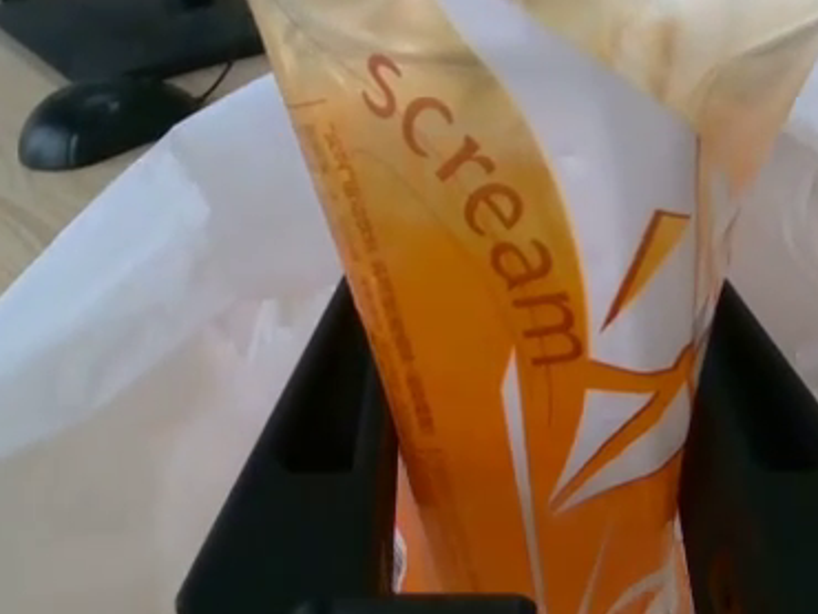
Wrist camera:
**Question:** How long do you think the mouse is?
**Answer:** 0.085 metres

